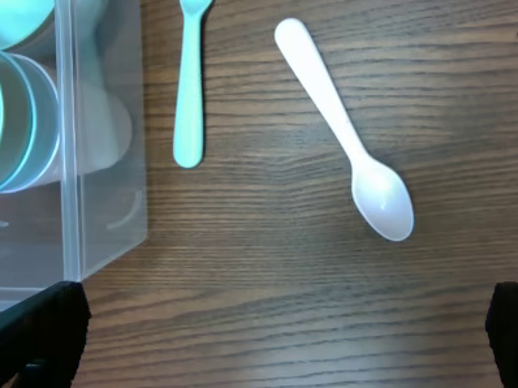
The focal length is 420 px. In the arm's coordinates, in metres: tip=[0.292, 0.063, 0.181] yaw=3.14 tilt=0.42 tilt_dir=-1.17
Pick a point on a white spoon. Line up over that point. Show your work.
White spoon: at (344, 126)
Going straight down, the gripper lands at: (332, 192)
Error right in the picture ~ 0.008 m
Error up in the picture ~ 0.043 m
Picture right, in the arm's axes = (cos(yaw), sin(yaw)) = (cos(3.14), sin(3.14)) = (-1.000, 0.002)
Picture up, in the arm's axes = (-sin(yaw), cos(yaw)) = (-0.002, -1.000)
Move = error right * picture right + error up * picture up = 0.008 * (-1.000, 0.002) + 0.043 * (-0.002, -1.000) = (-0.008, -0.043) m
Target = tip + move = (0.292, 0.063) + (-0.008, -0.043) = (0.284, 0.020) m
Distance to move = sqrt((-0.008)**2 + (-0.043)**2) = 0.044 m
Already lined up (within 0.02 m)? 0.044 >= 0.02, so no
